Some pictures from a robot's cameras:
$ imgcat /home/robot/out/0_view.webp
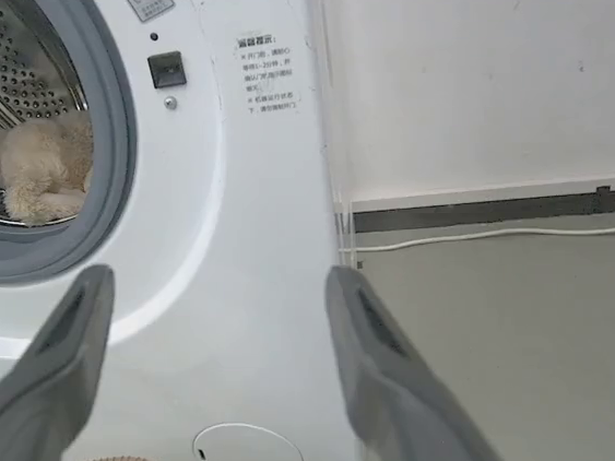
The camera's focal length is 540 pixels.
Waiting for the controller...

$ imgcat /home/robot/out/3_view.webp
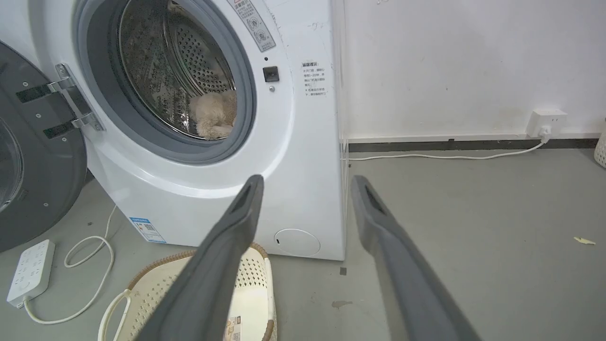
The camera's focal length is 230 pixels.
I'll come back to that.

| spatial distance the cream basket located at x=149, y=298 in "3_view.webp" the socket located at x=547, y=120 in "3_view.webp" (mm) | 1374 |
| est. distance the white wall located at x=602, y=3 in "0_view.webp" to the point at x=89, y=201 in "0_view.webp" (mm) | 769 |
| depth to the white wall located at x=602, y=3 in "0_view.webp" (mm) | 850 |
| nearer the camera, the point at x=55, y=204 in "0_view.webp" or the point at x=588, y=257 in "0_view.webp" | point at x=55, y=204 in "0_view.webp" |
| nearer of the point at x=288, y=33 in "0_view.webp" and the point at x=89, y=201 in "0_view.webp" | point at x=288, y=33 in "0_view.webp" |
